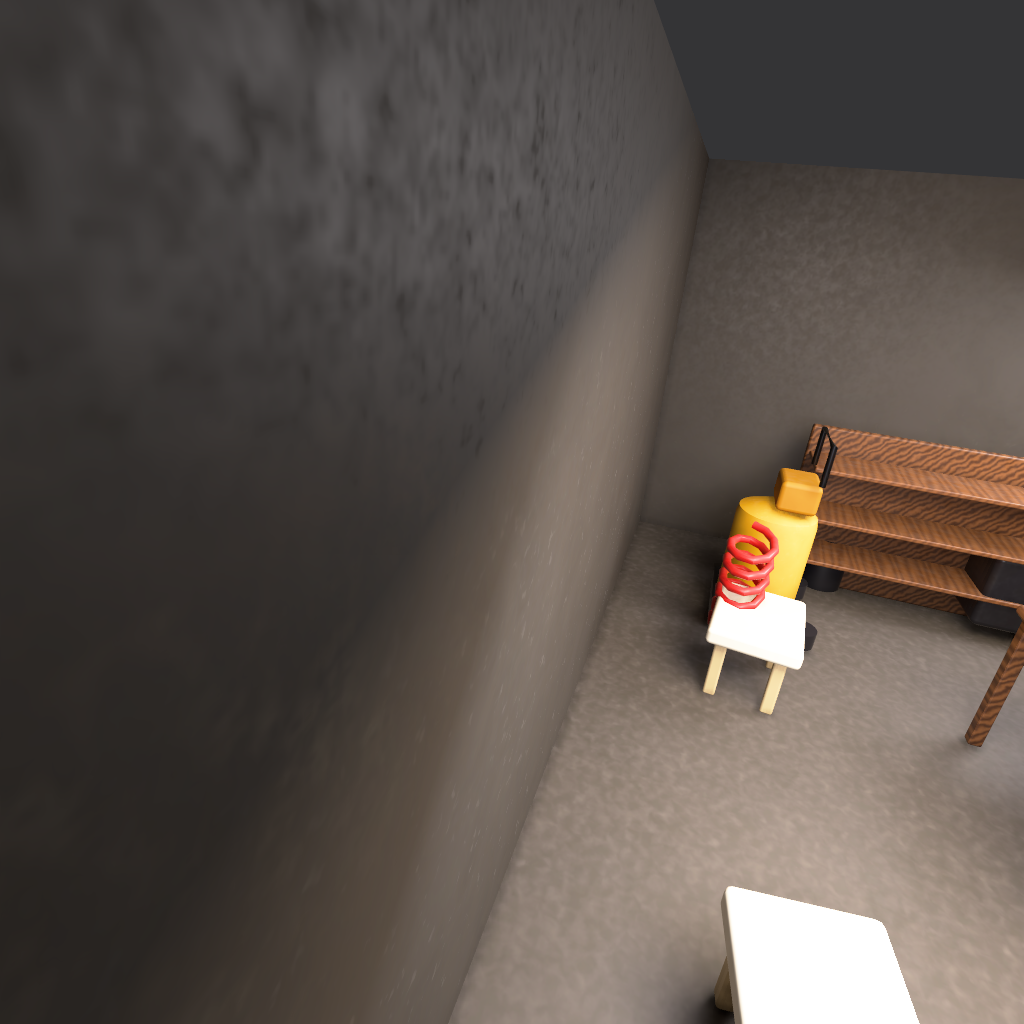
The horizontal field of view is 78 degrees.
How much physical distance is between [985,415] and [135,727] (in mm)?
5034

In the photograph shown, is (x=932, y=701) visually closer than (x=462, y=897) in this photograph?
No

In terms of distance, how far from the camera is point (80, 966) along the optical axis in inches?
17.11

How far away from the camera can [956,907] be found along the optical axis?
2.267 metres

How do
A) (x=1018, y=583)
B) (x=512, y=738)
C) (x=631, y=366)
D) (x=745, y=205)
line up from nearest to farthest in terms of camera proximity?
1. (x=512, y=738)
2. (x=631, y=366)
3. (x=1018, y=583)
4. (x=745, y=205)

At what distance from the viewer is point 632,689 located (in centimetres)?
320.4

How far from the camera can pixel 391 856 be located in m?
1.012

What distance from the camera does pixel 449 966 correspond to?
1.641 meters

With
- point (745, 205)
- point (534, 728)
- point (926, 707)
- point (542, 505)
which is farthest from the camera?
point (745, 205)

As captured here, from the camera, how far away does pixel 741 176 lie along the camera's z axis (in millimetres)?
4066

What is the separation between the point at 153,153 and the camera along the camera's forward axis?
357 millimetres

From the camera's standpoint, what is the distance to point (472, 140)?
2.433 feet

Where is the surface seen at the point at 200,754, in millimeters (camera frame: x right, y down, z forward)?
(-251, 195, 508)

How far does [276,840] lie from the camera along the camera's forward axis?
653mm

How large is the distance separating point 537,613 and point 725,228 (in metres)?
3.533

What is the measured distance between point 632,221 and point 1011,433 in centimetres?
366.4

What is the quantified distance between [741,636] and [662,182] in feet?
6.564

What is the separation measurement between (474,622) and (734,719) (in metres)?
2.353

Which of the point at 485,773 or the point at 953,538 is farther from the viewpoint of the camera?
the point at 953,538

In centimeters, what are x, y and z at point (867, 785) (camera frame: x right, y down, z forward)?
(155.5, 119.6, 275.9)

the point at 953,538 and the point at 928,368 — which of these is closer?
the point at 953,538

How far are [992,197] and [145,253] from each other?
482.3 cm

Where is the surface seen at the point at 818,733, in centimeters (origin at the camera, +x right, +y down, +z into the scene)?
(147.4, 106.5, 303.3)
